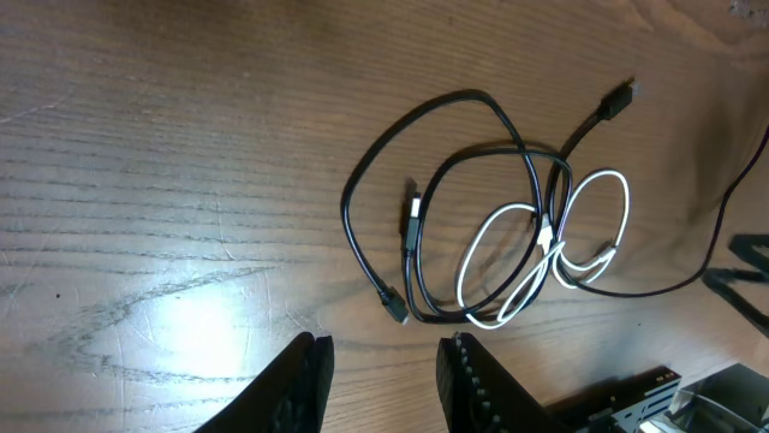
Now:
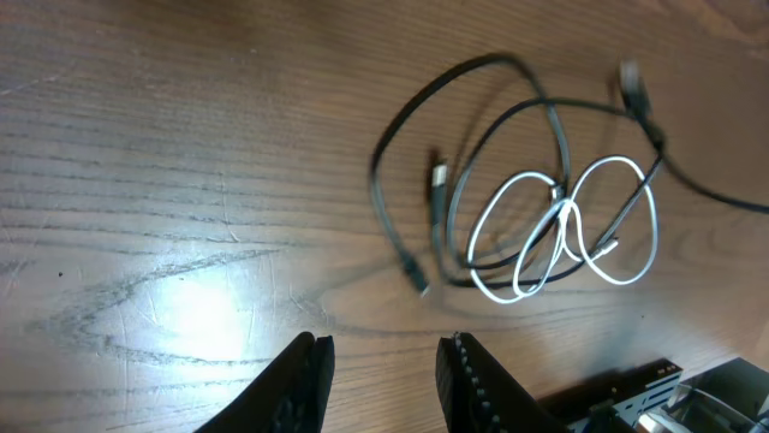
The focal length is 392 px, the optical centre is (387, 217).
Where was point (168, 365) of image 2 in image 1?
[165, 383]
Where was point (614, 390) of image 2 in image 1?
[613, 399]
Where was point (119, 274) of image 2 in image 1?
[116, 294]
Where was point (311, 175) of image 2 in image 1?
[305, 192]
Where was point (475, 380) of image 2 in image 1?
on the gripper
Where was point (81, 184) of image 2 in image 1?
[78, 207]
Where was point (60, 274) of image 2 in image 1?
[58, 296]
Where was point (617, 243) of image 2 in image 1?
[613, 251]
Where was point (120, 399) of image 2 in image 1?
[117, 419]
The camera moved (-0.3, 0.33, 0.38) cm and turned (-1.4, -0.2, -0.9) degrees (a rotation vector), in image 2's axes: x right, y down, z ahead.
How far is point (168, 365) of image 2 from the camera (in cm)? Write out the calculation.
Match in image 1: (165, 383)
Lens distortion: small
With the camera's turn undone = (165, 383) rotated by (1.4, 0.2, 0.9) degrees = (167, 368)
Disparity in y = 368 - 365 = 3 px, too small to triangulate
Estimated depth: about 20.6 cm
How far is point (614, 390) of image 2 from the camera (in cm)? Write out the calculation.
Match in image 1: (613, 399)
Lens distortion: small
With the camera's turn undone = (613, 399) rotated by (1.4, 0.2, 0.9) degrees = (610, 391)
Disparity in x = 610 - 614 = -4 px, too small to triangulate
Estimated depth: about 47.7 cm
